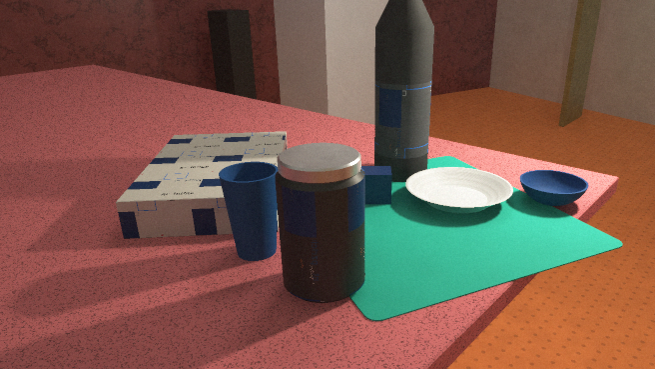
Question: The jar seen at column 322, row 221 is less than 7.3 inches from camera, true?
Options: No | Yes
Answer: No

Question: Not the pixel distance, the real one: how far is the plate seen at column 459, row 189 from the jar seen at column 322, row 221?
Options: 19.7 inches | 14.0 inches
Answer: 14.0 inches

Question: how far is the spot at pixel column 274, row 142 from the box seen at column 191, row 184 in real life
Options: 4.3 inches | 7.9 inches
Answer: 7.9 inches

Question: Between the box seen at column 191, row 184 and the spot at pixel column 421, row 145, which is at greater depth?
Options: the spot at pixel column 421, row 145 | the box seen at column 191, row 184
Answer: the spot at pixel column 421, row 145

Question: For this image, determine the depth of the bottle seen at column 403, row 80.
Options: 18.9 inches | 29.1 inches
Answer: 29.1 inches

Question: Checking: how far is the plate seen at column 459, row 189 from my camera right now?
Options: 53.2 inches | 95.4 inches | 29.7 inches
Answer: 29.7 inches

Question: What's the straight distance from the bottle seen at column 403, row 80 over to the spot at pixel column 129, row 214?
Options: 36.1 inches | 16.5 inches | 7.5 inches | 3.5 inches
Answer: 16.5 inches

